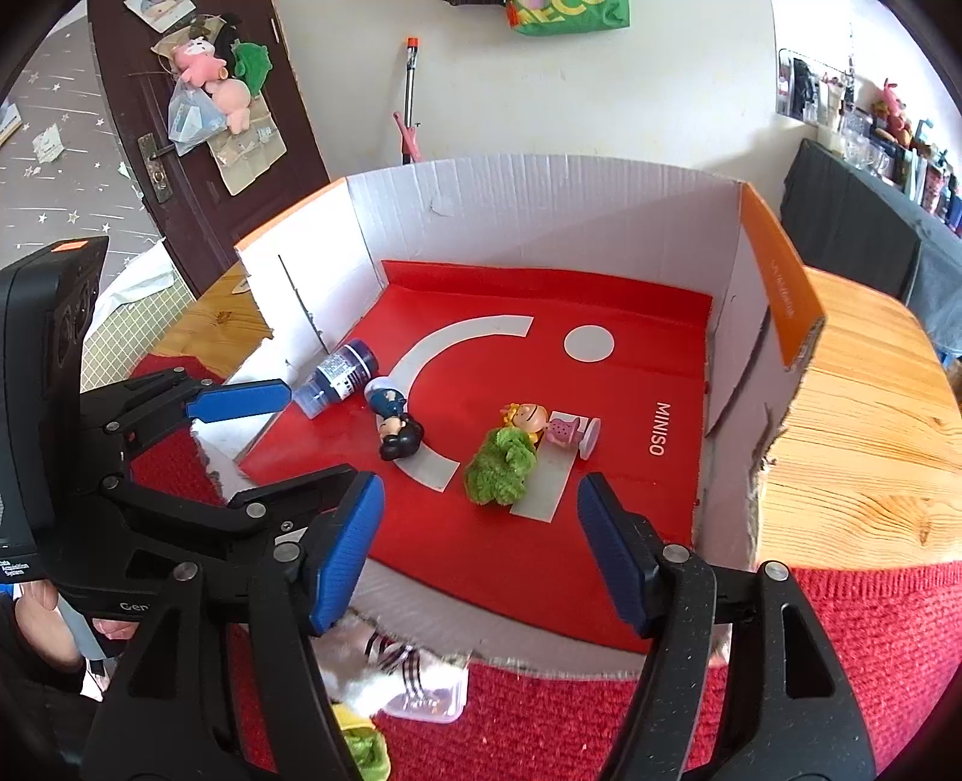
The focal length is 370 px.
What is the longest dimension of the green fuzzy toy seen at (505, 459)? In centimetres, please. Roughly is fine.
4 centimetres
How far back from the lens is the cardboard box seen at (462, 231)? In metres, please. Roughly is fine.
0.25 metres
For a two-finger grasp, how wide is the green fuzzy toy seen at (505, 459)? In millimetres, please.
25 millimetres
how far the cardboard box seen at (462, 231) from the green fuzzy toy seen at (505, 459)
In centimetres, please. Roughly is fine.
17 centimetres
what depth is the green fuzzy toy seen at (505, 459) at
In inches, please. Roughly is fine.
6 inches
